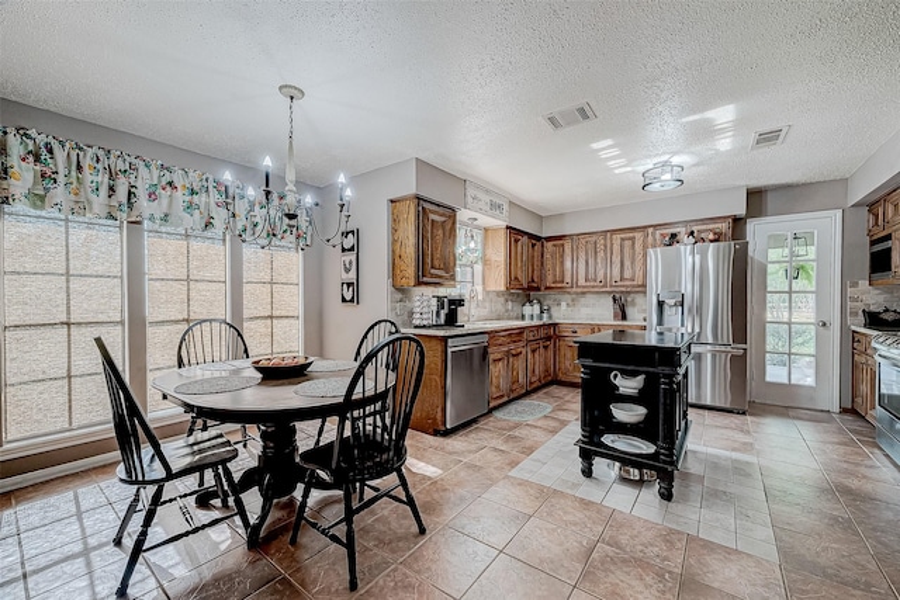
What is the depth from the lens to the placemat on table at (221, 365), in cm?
250.1
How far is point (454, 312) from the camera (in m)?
4.039
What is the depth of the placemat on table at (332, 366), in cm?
249.2
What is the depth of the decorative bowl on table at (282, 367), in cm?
220.9
